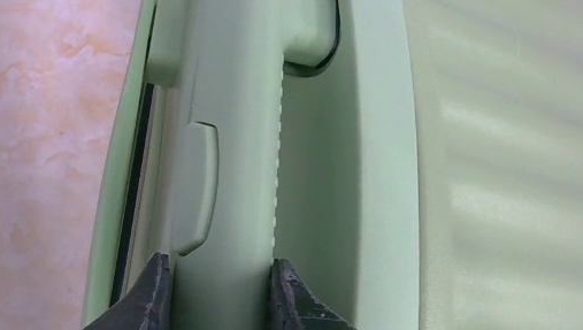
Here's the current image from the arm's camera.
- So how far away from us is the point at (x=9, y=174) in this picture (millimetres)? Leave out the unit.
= 337
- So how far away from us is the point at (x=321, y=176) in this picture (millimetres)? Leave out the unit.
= 151
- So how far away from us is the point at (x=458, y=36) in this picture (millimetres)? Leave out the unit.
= 217
